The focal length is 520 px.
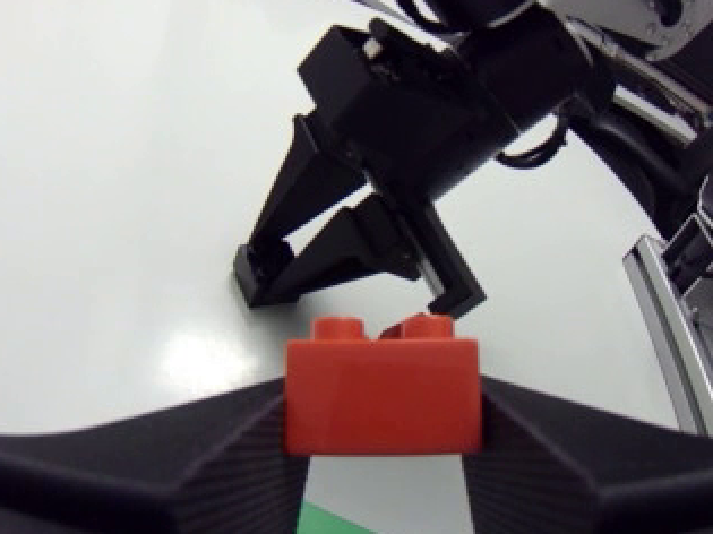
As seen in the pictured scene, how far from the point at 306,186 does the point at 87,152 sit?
0.178 meters

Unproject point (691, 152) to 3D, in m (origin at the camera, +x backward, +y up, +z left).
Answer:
(-1.066, 0.280, -0.836)

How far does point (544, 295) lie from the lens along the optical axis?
0.390 m

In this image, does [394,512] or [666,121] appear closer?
[394,512]

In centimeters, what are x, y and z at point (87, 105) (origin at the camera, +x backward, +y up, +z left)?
(-36.0, 12.8, 21.9)

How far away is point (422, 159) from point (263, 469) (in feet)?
0.541

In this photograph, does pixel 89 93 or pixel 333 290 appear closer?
pixel 333 290

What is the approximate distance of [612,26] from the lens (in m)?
0.179

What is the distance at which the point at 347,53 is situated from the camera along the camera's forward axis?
182mm

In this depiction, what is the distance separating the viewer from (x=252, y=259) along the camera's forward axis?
0.928ft

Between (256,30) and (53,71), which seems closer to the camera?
(53,71)

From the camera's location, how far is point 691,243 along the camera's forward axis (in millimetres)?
401

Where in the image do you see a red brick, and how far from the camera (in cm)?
(383,394), 8.3 cm

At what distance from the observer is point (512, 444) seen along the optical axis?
0.223 feet

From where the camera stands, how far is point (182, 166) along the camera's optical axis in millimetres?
348

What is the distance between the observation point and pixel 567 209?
1.704ft

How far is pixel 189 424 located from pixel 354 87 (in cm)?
14.3

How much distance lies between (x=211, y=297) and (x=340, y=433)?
211 mm
